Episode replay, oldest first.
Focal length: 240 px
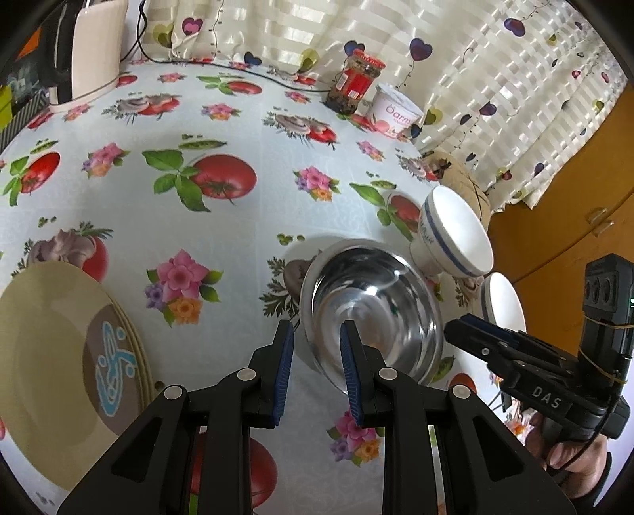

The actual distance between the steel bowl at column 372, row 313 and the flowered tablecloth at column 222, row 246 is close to 135 mm.
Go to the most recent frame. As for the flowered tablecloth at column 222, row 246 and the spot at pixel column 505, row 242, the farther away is the spot at pixel column 505, row 242.
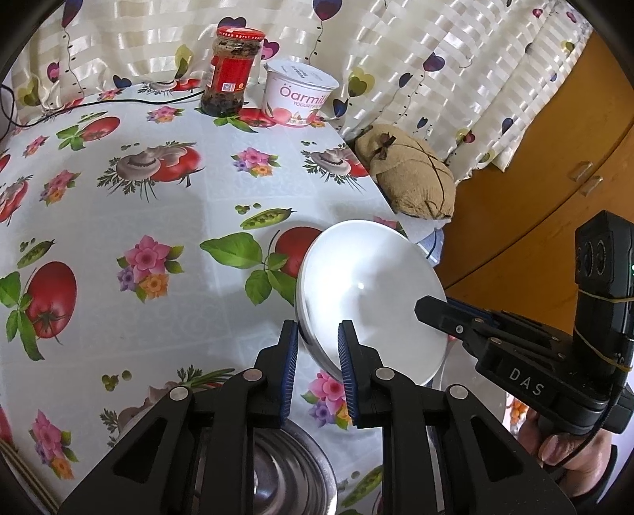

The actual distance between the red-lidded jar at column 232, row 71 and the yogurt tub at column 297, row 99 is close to 102 mm.
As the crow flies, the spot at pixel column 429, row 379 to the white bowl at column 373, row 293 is 75 mm.
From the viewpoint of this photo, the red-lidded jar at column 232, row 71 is 226 mm away.
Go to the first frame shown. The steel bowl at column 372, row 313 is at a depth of 201 mm.
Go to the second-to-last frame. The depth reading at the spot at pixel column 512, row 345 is 147 mm.
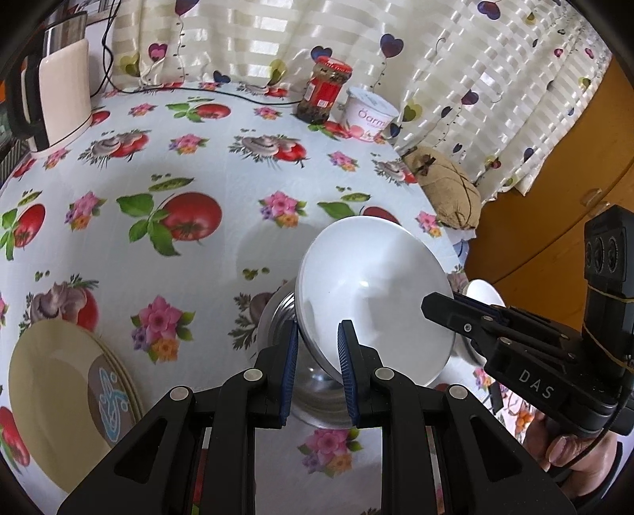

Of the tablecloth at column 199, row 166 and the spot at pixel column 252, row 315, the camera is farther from the tablecloth at column 199, row 166.
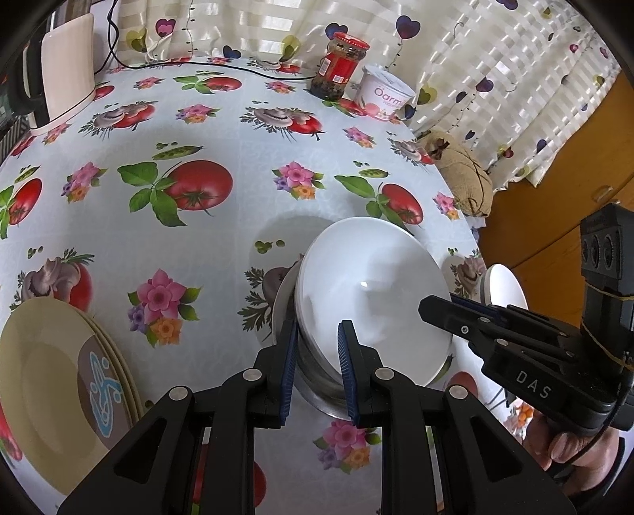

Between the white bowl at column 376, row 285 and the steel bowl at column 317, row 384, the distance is 82 mm.
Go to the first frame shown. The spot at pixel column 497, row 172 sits 684 mm from the camera.
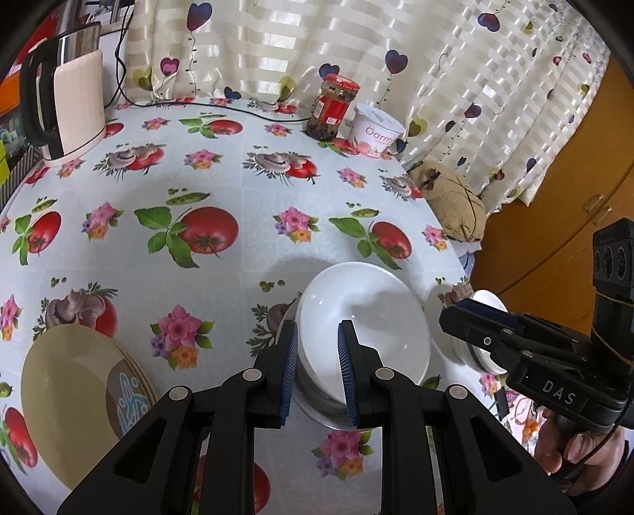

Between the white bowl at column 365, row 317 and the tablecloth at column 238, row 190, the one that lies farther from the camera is the tablecloth.
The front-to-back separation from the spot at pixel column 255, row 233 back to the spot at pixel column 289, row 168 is 89 mm.
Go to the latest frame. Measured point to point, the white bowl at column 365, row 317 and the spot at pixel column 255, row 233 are 148 mm apart.
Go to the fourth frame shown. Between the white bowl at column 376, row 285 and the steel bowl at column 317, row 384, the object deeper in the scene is the white bowl.
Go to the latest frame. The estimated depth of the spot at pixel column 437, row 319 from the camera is 287 mm.
